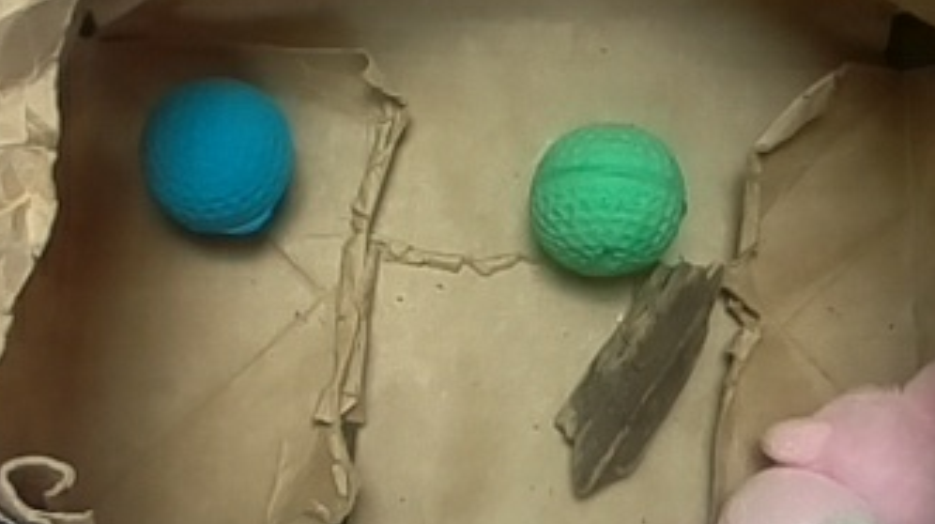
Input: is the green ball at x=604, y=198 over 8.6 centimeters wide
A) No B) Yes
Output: A) No
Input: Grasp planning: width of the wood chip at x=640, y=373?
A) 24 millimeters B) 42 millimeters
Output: A) 24 millimeters
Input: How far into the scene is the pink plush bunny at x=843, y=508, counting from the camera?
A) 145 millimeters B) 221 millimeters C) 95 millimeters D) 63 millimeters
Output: B) 221 millimeters
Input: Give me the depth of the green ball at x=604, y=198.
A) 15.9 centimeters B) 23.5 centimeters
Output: B) 23.5 centimeters
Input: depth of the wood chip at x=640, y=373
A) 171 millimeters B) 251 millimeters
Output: B) 251 millimeters
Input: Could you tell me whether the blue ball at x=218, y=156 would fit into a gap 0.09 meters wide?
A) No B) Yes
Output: B) Yes
